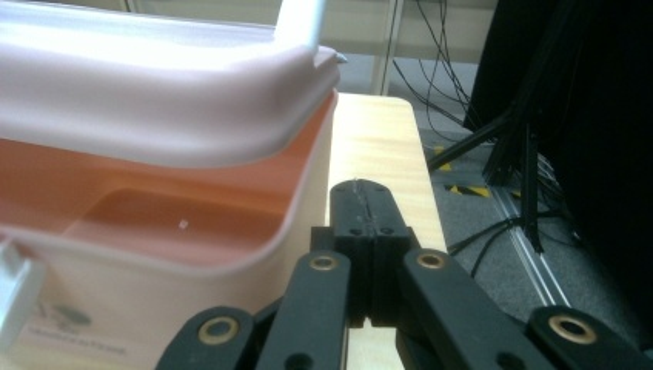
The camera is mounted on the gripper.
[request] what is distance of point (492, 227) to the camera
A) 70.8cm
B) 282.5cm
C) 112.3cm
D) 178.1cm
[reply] C)
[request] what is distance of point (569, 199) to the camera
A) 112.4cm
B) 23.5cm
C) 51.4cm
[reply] A)
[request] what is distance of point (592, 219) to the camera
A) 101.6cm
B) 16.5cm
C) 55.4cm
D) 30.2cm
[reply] A)
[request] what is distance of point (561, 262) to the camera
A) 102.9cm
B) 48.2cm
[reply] A)
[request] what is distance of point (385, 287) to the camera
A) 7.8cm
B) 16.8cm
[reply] A)
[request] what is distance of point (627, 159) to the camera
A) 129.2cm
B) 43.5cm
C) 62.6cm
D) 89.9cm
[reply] D)
